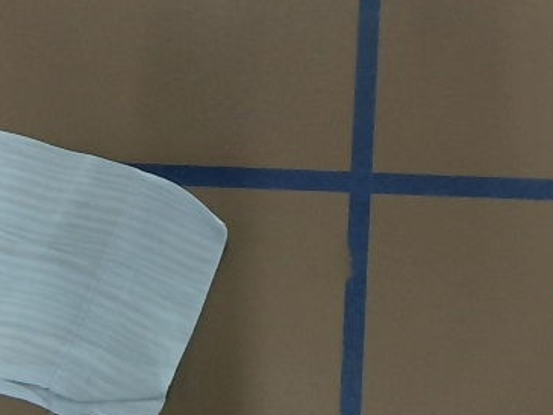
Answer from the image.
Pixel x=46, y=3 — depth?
34.2 cm
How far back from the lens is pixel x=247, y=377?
34.1 cm
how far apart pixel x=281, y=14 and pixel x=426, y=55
7.3 cm
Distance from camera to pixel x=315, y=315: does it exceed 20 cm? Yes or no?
yes
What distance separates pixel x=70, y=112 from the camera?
34.3 cm
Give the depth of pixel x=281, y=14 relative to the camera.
33.8 cm
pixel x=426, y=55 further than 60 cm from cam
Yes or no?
no
